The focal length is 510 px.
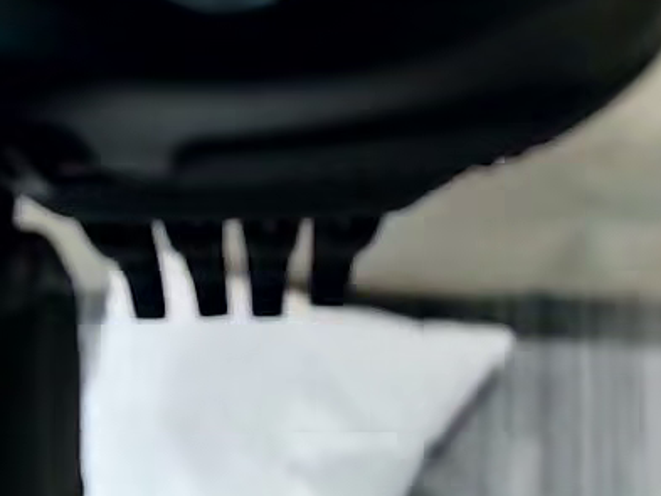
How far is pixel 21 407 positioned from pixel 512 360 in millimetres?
550

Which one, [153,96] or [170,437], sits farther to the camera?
[170,437]

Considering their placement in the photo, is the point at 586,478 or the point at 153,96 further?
the point at 586,478

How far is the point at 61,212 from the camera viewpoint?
71mm

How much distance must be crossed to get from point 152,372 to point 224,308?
40.2 cm

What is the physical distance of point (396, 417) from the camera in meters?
0.442

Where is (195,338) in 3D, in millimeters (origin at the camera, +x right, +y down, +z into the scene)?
(-133, 89, 483)

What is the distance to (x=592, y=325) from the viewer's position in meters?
0.551

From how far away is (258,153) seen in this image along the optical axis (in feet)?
0.204

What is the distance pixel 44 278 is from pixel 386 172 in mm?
51

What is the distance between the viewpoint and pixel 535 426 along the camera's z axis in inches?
20.86

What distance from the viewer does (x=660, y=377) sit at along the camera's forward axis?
524mm

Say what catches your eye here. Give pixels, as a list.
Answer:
- pale cushion (263, 468)

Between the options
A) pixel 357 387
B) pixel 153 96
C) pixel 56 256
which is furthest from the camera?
pixel 357 387

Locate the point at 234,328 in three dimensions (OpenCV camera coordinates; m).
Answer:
(-0.093, 0.078, 0.478)

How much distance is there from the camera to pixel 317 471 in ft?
1.448

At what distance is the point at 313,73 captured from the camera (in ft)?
0.171

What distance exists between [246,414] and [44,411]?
1.348 ft
